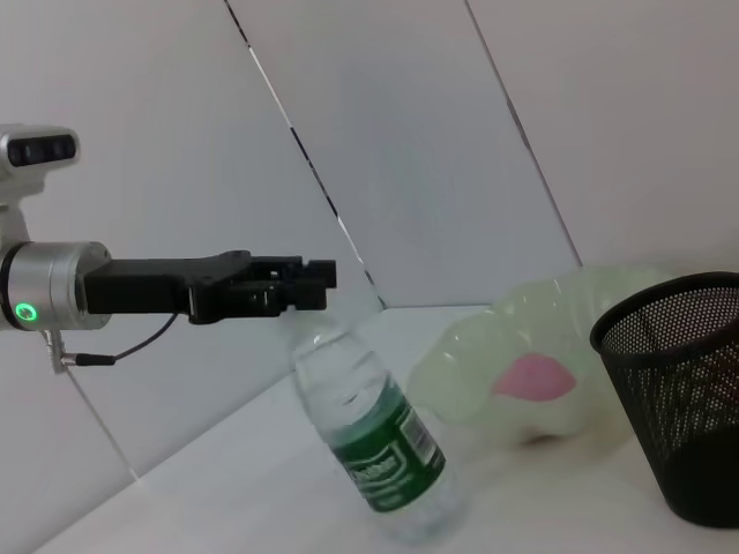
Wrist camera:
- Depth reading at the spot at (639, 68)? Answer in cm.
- roughly 51.9 centimetres
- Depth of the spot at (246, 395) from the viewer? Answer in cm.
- roughly 93.3 centimetres
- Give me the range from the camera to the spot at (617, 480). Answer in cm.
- roughly 42.4 centimetres
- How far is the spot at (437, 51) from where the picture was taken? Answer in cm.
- roughly 67.1 centimetres
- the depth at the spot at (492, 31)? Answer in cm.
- roughly 60.7 centimetres
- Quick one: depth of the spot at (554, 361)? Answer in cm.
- roughly 51.1 centimetres
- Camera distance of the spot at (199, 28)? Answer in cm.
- roughly 90.5 centimetres
